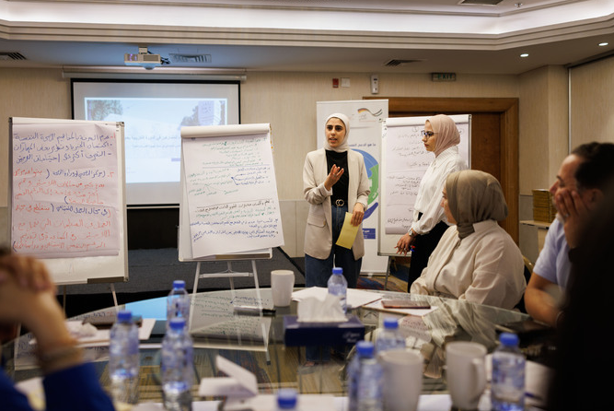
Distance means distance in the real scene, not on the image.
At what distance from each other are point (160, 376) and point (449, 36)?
14.9 ft

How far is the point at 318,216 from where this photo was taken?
336cm

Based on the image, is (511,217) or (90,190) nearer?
(90,190)

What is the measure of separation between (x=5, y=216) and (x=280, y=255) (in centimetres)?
319

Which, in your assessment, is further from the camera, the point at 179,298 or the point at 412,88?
the point at 412,88

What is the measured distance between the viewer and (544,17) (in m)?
4.93

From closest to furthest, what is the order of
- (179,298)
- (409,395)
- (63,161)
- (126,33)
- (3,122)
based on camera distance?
(409,395), (179,298), (63,161), (126,33), (3,122)

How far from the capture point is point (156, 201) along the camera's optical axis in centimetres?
589

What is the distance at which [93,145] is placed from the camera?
2875 millimetres

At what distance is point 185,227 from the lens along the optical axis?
3082 mm

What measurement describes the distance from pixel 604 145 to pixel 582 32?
3800 mm

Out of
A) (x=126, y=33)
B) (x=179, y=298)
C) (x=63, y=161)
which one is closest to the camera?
(x=179, y=298)

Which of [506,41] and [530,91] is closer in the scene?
[506,41]

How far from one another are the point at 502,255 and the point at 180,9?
394 cm

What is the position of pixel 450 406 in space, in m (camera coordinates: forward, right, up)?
(1.12, 0.32, -0.45)

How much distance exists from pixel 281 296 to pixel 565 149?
5.12m

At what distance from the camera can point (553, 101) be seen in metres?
5.81

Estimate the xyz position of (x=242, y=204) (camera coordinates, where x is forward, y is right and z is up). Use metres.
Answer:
(3.11, -0.40, 0.01)

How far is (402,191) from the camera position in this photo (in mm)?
4581

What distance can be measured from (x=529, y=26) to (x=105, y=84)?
4.65m

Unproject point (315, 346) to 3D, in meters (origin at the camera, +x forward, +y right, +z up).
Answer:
(1.50, 0.02, -0.42)

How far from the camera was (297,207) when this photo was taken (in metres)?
6.17

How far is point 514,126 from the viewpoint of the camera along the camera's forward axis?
6373 mm
